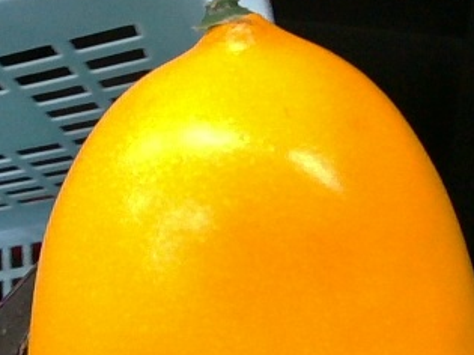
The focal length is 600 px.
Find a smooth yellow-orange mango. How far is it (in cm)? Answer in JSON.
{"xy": [258, 309], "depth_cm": 6.0}
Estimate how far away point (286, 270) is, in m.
0.061
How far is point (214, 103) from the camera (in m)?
0.067
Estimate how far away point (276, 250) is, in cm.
6.1
